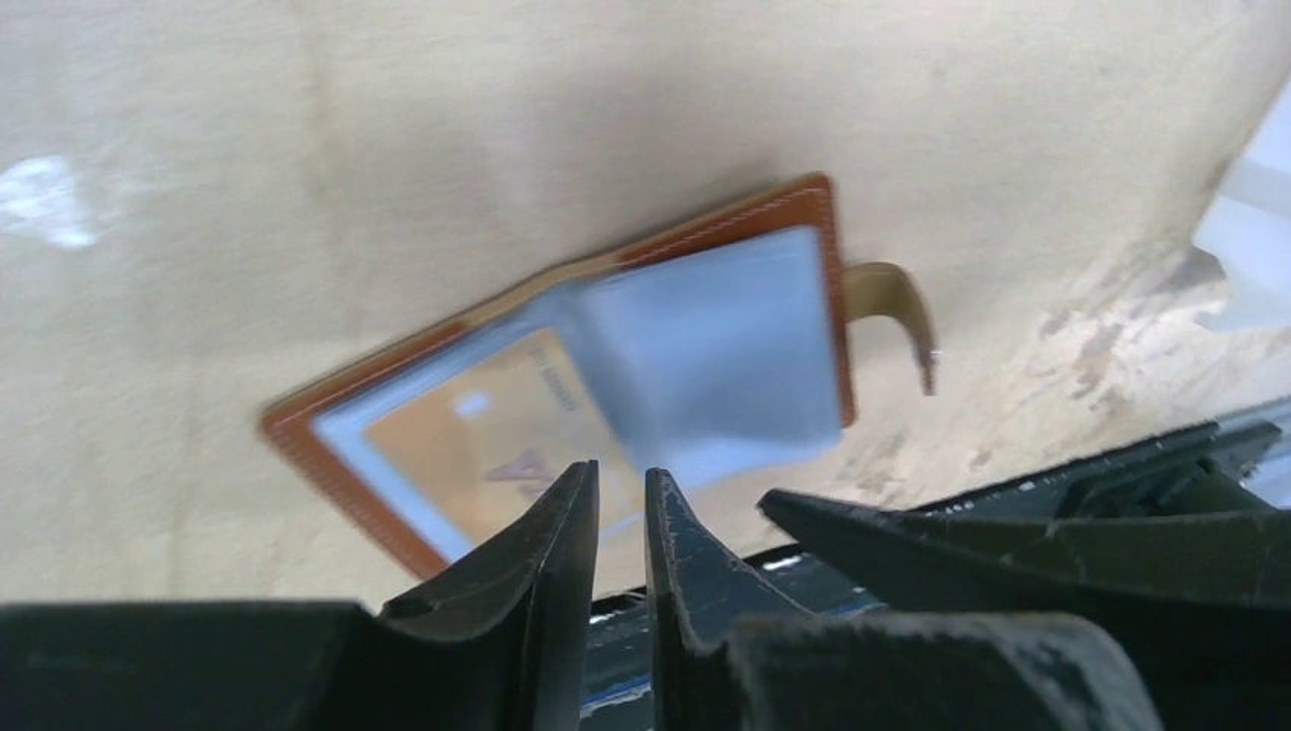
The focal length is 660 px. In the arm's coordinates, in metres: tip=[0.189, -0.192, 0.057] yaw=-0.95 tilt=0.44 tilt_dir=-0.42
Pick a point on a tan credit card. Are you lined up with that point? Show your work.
Tan credit card: at (490, 434)
Where the gripper would land: (569, 379)
Offset right in the image ~ -0.023 m
Offset up in the image ~ -0.014 m
Image right, in the arm's axes = (cos(yaw), sin(yaw)) = (cos(-0.95), sin(-0.95)) = (0.582, -0.813)
Image up, in the arm's axes = (-sin(yaw), cos(yaw)) = (0.813, 0.582)
Move = offset right * image right + offset up * image up = -0.023 * (0.582, -0.813) + (-0.014) * (0.813, 0.582) = (-0.025, 0.011) m
Goal = tip + move = (0.189, -0.192) + (-0.025, 0.011) = (0.164, -0.181) m
Distance to move = sqrt((-0.025)**2 + 0.011**2) = 0.027 m
Lined up (within 0.02 m)? 0.027 >= 0.02, so no
